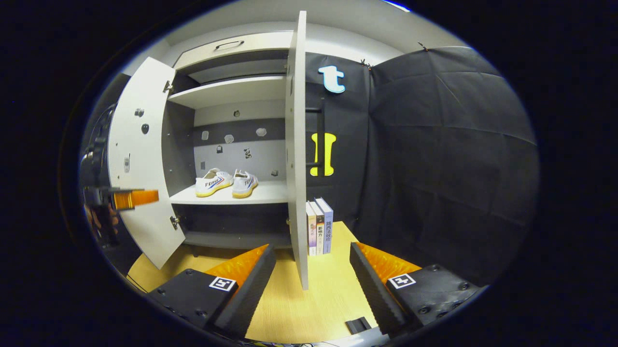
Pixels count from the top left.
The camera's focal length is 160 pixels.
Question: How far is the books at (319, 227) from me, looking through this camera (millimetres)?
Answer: It's about 571 mm away.

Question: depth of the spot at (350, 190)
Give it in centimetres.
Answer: The spot at (350, 190) sits about 105.6 cm away.

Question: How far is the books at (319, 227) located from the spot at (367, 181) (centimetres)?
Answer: Around 61.6 cm, point to point.

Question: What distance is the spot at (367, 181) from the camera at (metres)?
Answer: I'd estimate 1.032 m.

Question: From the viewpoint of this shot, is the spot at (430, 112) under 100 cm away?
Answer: Yes

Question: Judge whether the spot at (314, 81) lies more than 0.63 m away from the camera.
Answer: Yes

